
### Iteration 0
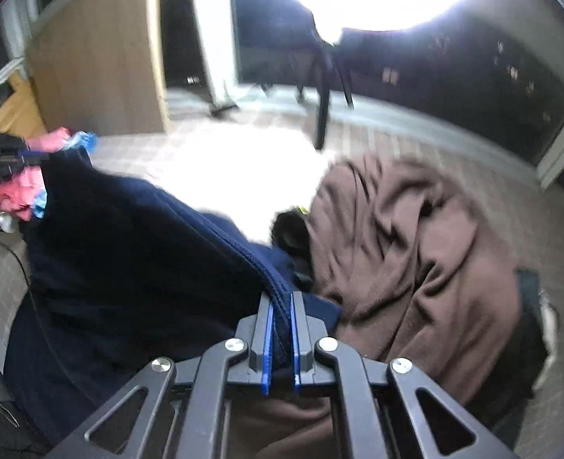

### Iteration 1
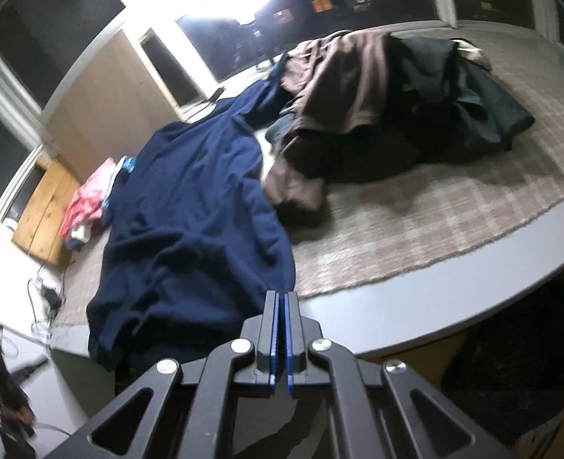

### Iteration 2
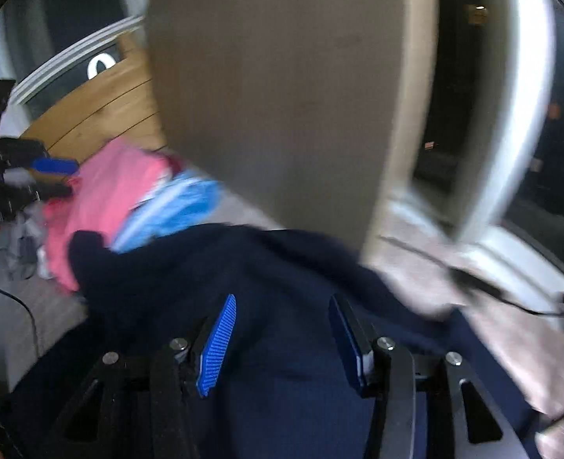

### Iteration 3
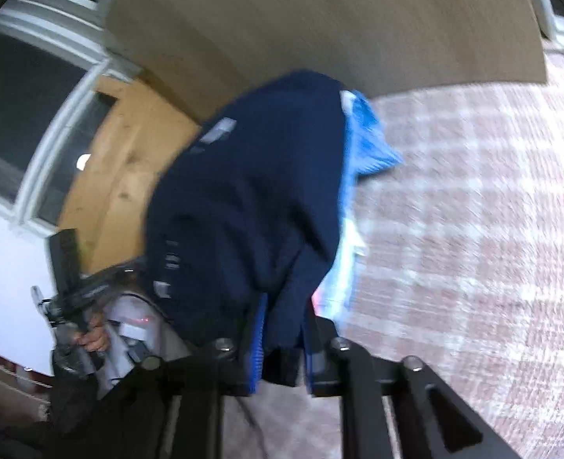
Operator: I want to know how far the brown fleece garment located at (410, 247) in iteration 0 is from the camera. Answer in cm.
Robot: 19.7 cm
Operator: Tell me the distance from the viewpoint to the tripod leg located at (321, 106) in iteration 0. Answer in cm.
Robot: 36.0 cm
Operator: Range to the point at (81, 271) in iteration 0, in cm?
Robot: 15.4 cm
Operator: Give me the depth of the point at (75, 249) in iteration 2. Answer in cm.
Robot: 20.9 cm
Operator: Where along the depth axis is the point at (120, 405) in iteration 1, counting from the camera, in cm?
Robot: 4.3 cm
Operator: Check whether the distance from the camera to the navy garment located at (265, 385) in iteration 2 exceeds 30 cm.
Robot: No
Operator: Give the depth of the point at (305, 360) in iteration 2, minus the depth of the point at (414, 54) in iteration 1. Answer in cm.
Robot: -5.5 cm
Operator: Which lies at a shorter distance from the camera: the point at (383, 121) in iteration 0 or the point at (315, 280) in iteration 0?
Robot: The point at (315, 280) in iteration 0
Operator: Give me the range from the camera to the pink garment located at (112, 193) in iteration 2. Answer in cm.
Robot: 24.8 cm
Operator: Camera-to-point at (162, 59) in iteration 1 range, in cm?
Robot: 53.7 cm
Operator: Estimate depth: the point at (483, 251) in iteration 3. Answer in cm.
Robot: 12.4 cm
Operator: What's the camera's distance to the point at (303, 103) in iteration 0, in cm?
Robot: 48.8 cm
